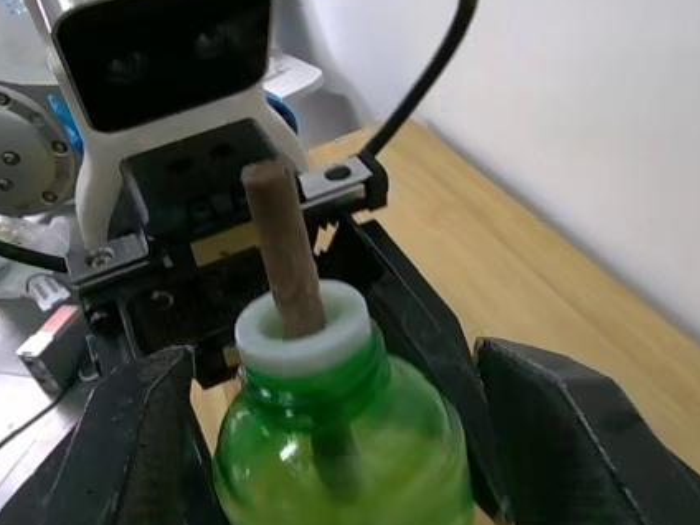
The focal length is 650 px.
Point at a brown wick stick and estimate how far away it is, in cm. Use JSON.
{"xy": [269, 182], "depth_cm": 9.0}
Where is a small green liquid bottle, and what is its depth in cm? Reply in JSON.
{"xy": [342, 474], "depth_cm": 9.7}
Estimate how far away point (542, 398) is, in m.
0.081
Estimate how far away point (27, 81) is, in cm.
21.8
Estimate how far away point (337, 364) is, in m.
0.094
